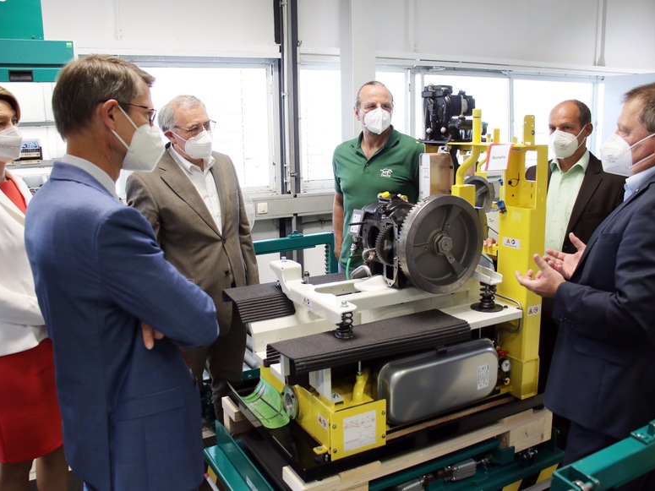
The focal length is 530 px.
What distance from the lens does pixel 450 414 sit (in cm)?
155

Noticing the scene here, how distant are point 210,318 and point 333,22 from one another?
357cm

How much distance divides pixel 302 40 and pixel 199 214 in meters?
2.39

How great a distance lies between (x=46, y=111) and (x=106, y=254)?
84.7 inches

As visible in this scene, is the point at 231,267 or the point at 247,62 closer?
the point at 231,267

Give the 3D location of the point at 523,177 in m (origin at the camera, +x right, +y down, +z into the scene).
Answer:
(0.63, -0.22, 1.71)

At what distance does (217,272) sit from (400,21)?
10.4 ft

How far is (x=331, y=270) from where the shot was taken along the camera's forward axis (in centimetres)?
310

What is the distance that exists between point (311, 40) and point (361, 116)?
5.44ft

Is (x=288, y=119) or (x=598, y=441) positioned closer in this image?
(x=598, y=441)

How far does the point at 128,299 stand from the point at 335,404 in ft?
1.90

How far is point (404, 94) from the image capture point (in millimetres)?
4695

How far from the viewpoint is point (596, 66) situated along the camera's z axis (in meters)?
5.54

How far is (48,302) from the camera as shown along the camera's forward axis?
1102mm

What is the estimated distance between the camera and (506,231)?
5.78 ft

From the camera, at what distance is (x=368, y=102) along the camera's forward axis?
2.73 metres

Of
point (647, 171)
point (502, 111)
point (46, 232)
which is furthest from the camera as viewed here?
point (502, 111)

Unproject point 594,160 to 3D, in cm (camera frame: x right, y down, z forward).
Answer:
(114, -36, 227)

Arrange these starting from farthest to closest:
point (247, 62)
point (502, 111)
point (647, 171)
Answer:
point (502, 111) → point (247, 62) → point (647, 171)

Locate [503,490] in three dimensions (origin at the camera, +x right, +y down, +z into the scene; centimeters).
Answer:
(57, 80, 173)

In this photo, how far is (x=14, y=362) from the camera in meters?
1.72

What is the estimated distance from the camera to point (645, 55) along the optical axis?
6.02 metres

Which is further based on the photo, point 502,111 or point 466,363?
point 502,111
